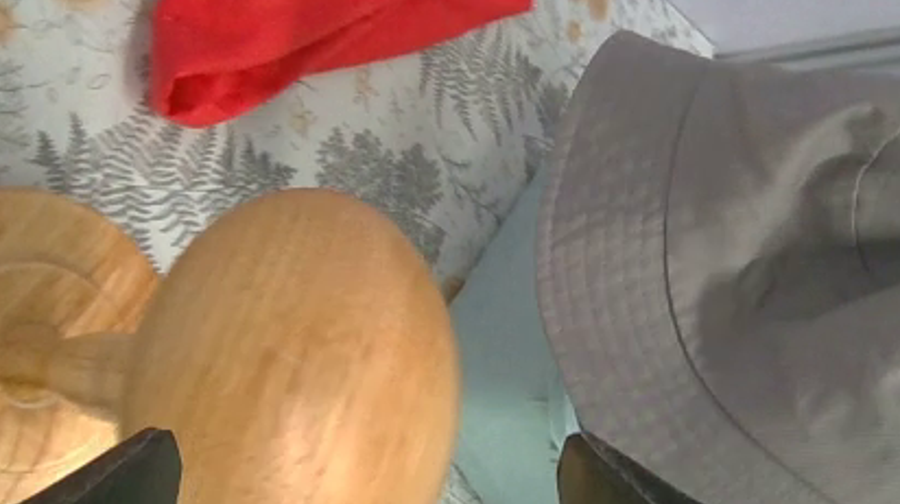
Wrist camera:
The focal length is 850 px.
Along the direction of approach, how far does the grey hat at (809, 276) lie ahead of the tips? I need it in cm. 14.8cm
Report the distance the wooden stand at (3, 337) lies ahead of the fingertips along the gripper's heading. I need it in cm. 14.6cm
Please say if the grey hat at (809, 276) is on the left or right of the tool. right
Which way should the end effector shift to line up with the wooden stand at (3, 337), left or right? left
